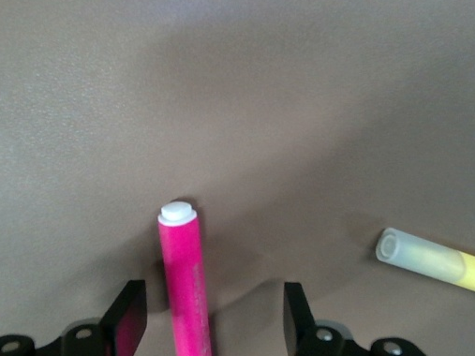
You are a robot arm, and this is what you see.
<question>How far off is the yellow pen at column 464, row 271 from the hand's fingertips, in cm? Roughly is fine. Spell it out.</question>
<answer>Eleven centimetres</answer>
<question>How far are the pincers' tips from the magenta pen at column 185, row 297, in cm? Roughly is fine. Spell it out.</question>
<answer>Two centimetres</answer>
